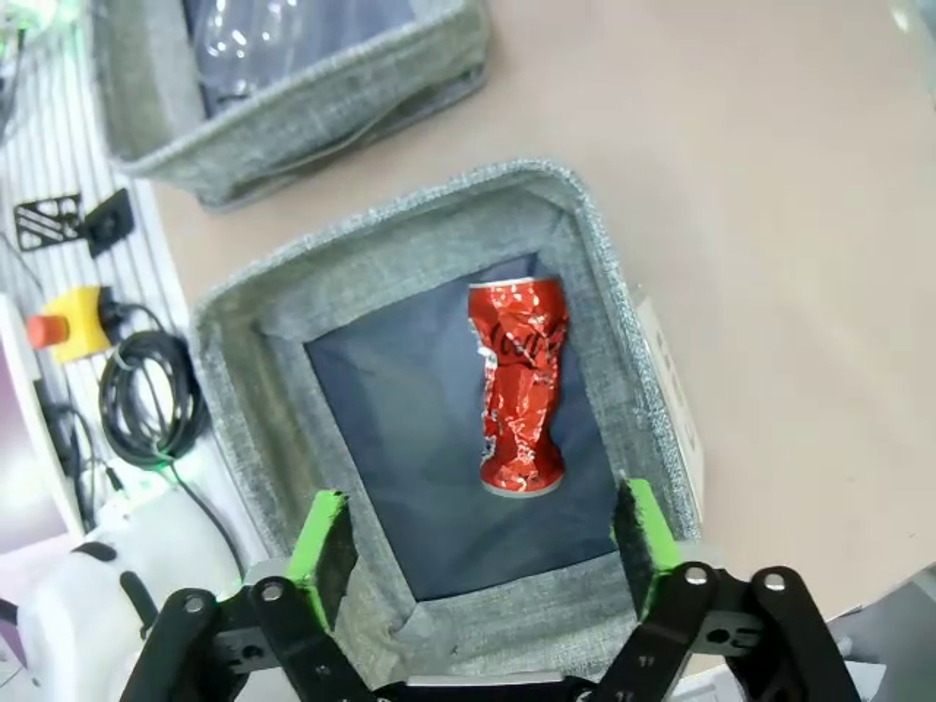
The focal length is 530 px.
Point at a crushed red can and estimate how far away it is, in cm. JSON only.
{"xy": [515, 388], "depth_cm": 28.9}
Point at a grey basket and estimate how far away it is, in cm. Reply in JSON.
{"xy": [247, 382], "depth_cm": 30.1}
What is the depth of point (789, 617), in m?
0.079
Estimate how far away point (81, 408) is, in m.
0.541
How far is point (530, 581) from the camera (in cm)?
34.1
